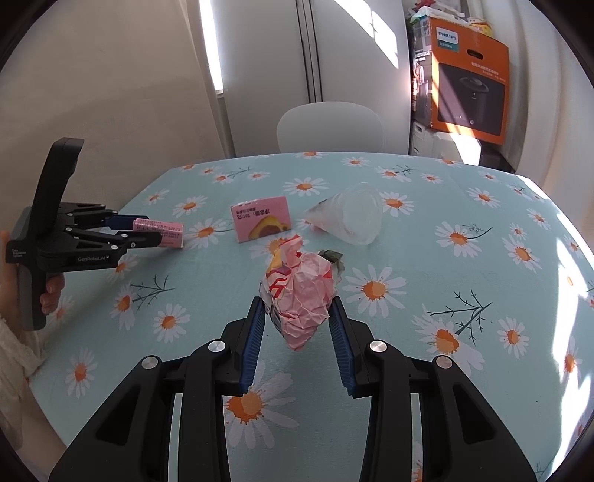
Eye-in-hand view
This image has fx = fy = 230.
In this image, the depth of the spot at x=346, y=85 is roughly 34.8 in.
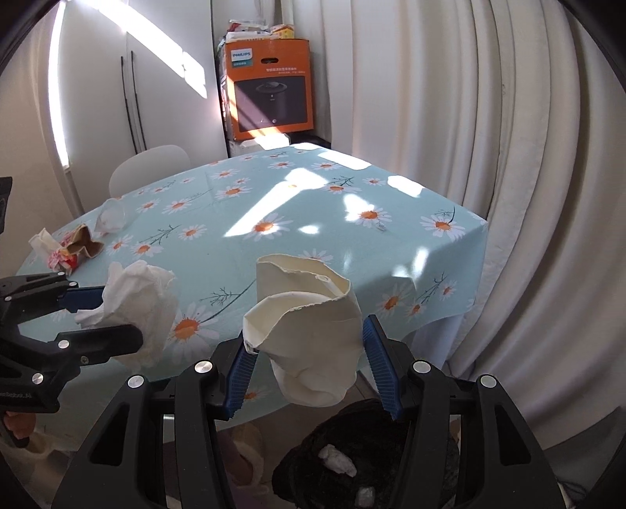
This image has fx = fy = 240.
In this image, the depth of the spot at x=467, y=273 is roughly 12.2 in.
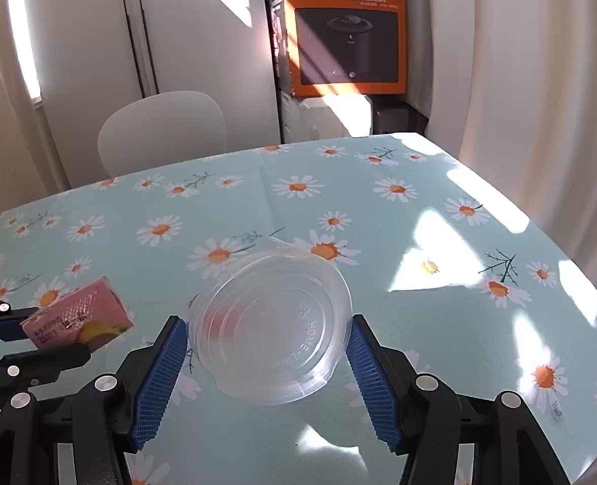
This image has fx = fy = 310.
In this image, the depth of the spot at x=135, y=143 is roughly 31.2 in.
